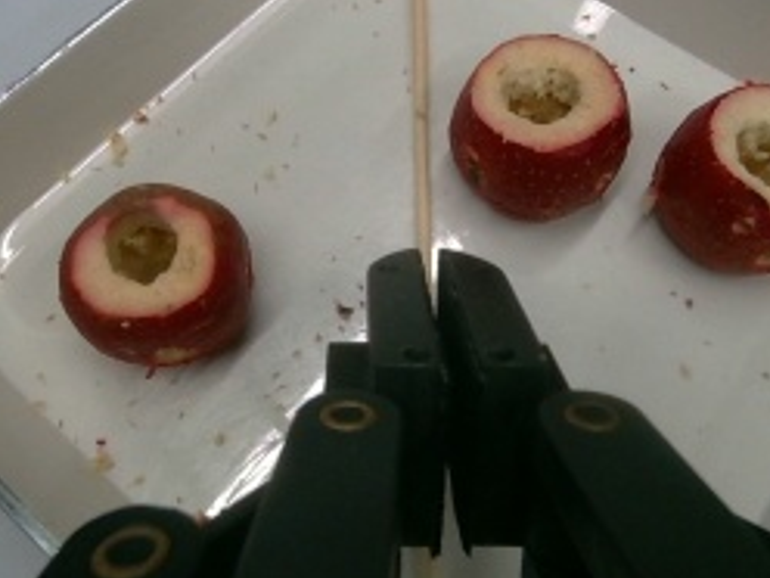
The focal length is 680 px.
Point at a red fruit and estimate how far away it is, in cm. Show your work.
Pixel: (541, 122)
Opposite edges: (500, 210), (583, 43)
Span in the image = √((583 − 500)² + (210 − 43)²) = 186 px
Physical span ≈ 3.2 cm
Distance from the camera = focal length × physical span / span in the image = 680 × 3.2 / 186 = 11.7 cm
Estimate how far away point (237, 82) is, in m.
0.14
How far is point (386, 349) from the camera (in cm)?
7.8
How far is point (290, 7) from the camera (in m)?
0.14
